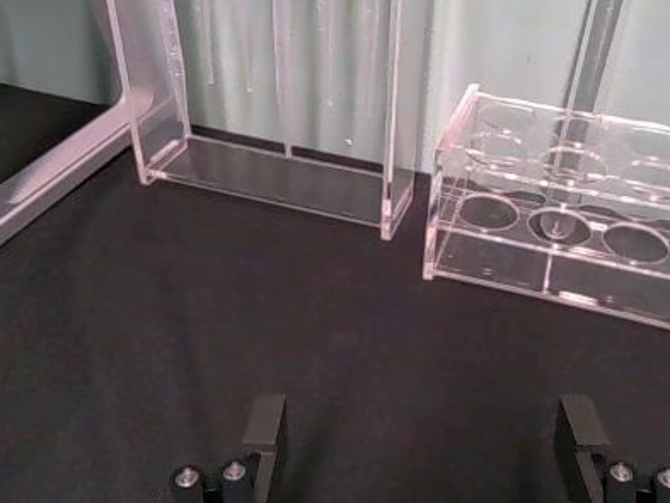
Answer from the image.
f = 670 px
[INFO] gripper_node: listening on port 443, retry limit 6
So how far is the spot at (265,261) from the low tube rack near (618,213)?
19.1cm
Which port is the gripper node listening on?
The gripper node is listening on port 443.
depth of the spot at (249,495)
14.0cm
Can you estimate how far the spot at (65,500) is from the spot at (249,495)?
13.2cm
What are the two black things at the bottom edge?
Gripper fingers
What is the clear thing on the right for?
Holding tubes upright
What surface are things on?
A black, cloth-like surface
